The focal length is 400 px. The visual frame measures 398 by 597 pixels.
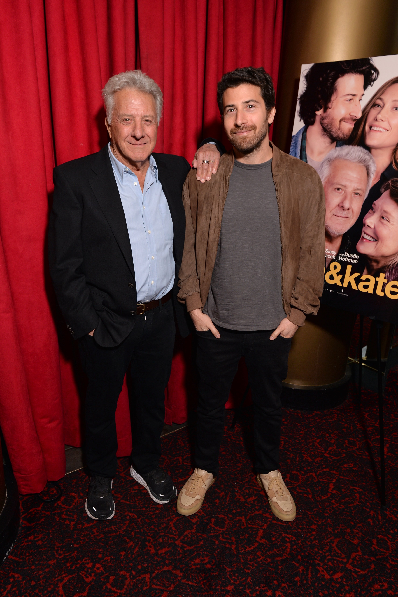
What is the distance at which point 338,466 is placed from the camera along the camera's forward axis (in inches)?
86.9

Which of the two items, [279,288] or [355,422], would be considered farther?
[355,422]

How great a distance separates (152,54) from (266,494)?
224 centimetres

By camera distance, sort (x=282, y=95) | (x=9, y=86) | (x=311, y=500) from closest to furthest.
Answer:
1. (x=9, y=86)
2. (x=311, y=500)
3. (x=282, y=95)

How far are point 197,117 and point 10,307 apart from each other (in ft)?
4.61

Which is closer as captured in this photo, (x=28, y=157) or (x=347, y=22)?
(x=28, y=157)

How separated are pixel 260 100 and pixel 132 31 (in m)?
0.78

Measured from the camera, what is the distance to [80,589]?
5.06ft

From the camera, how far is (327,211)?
6.69ft

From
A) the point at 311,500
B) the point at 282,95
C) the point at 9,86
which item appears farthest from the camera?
the point at 282,95

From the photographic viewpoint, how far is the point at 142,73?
152cm

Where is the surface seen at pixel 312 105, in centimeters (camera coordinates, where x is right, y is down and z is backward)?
(58, -99, -205)

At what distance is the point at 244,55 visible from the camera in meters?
2.29

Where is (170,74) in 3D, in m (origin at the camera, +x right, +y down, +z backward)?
(-0.15, -1.14, -2.03)

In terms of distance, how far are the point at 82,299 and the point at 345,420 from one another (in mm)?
1945

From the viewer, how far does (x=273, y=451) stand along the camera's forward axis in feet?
6.38

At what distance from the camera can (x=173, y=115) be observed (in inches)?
83.9

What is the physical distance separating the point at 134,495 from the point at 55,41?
2100 millimetres

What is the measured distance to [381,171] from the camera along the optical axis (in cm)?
182

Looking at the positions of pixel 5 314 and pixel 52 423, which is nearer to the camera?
pixel 5 314

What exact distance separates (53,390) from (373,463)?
1.78 meters

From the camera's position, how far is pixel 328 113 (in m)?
1.98

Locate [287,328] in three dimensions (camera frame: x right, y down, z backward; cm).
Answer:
(38, 13, -174)
